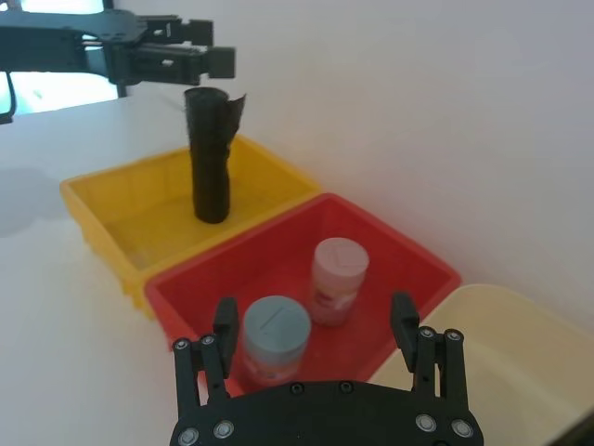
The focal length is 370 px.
Tell me the width of the pink jar at pixel (341, 260) in the real world. Answer: Roughly 4.3cm
The pink jar at pixel (341, 260), length end to end? Answer: Roughly 8.9cm
